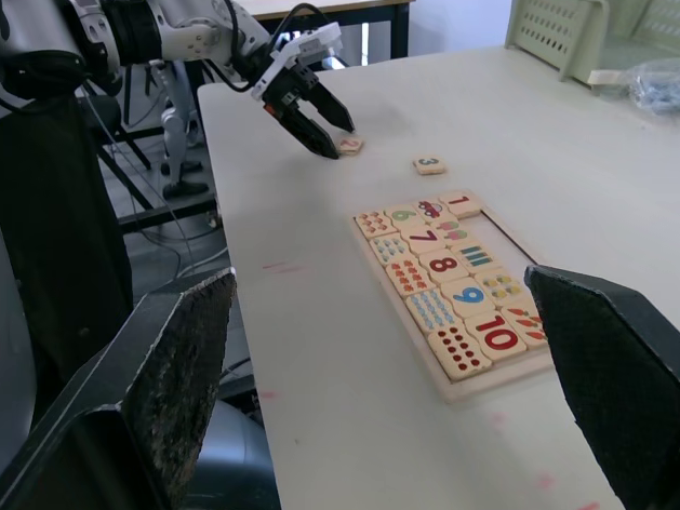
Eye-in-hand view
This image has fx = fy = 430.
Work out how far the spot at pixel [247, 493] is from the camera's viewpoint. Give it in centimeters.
45.7 centimeters.

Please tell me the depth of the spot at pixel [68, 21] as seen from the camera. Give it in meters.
0.351 meters.

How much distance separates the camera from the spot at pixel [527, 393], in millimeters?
242 millimeters.

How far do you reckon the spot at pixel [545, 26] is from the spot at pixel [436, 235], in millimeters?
527 millimeters.

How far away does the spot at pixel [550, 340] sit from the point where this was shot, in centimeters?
9.4 centimeters.

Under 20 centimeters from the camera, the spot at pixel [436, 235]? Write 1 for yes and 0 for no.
0

